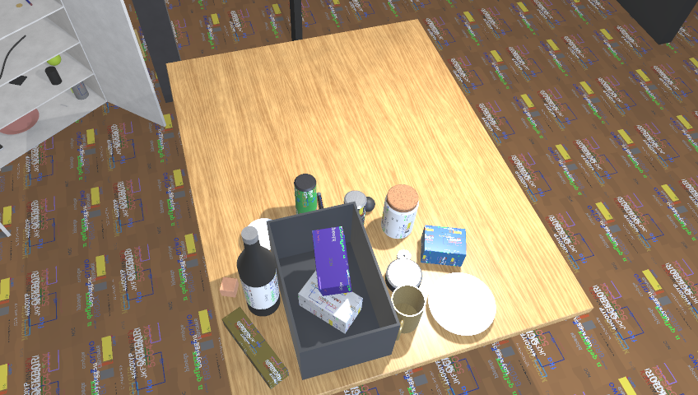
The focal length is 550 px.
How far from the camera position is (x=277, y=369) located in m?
1.13

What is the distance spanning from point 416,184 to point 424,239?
211mm

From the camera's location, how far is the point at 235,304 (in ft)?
4.09

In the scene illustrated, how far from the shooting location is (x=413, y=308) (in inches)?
49.43

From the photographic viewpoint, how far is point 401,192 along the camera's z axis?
1.28 m

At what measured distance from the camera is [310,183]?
1.29 m

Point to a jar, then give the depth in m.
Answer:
[399,211], 1.263 m

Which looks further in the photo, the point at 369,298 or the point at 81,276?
the point at 81,276

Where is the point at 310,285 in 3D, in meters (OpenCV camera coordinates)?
(-0.085, 0.195, 1.209)

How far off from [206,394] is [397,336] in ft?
3.52

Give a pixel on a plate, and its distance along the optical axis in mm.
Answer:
(462, 304), 1266 mm

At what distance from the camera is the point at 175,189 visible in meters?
2.44

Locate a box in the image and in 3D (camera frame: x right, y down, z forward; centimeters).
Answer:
[330, 305], at (-4.0, 23.4, 118.4)

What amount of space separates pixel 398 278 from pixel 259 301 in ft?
1.06

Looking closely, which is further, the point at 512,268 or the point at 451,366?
the point at 451,366

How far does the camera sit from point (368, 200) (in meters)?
1.38

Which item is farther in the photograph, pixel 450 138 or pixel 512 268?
pixel 450 138

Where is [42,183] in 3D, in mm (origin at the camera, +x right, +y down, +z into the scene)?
(-1359, -64, 2427)

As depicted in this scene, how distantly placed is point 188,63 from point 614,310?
184.7 cm

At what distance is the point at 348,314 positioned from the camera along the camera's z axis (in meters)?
1.17
